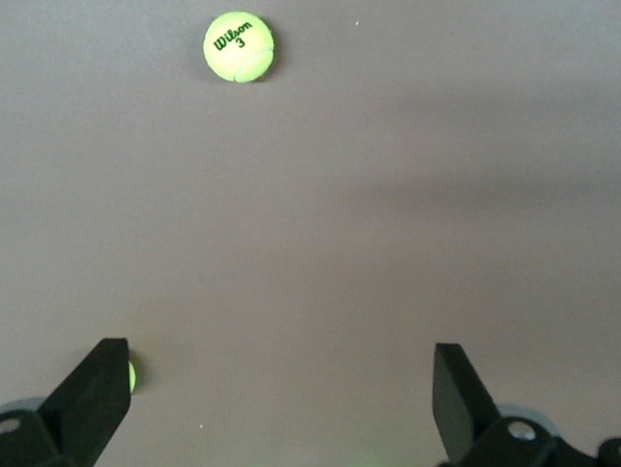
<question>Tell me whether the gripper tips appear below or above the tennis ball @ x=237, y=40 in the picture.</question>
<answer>below</answer>
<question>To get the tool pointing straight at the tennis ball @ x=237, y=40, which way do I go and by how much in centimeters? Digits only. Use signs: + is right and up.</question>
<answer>(-6.2, 16.1)</answer>
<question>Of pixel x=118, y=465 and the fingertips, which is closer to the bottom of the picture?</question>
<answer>pixel x=118, y=465</answer>
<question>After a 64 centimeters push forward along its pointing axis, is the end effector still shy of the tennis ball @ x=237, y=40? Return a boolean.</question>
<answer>false</answer>
